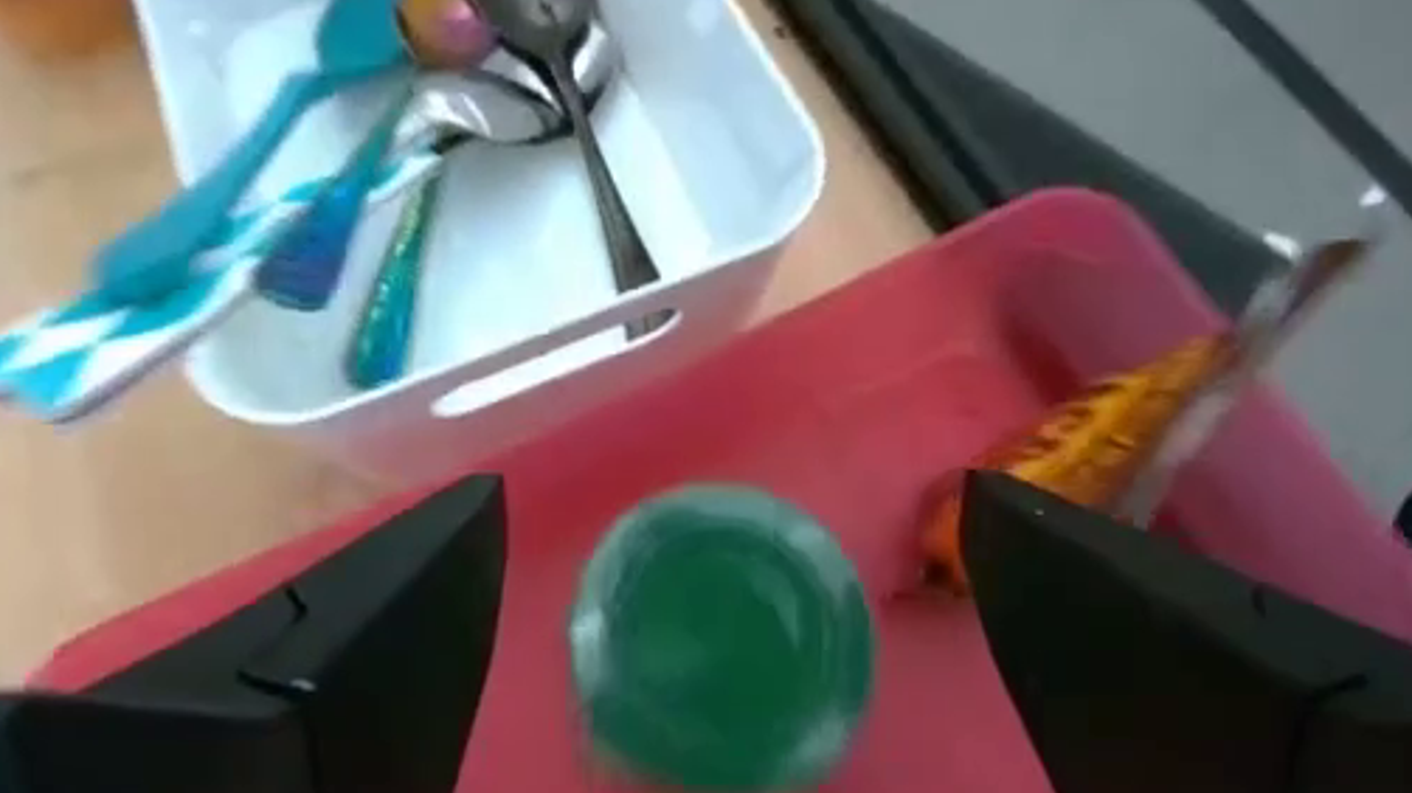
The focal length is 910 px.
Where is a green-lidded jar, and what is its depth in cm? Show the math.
Location: (721, 628)
Edges: (569, 643), (876, 643)
Size in the image = 876 - 569 = 307 px
Real size: about 4.4 cm
Distance from the camera = focal length * real size / size in the image = 910 * 4.4 / 307 = 13.0 cm
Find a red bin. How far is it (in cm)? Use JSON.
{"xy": [1089, 321], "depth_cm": 22.5}
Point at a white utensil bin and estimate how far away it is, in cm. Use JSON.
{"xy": [721, 122], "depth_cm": 24.0}
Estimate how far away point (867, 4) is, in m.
0.304
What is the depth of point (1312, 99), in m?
1.359
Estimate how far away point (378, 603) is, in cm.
7.1
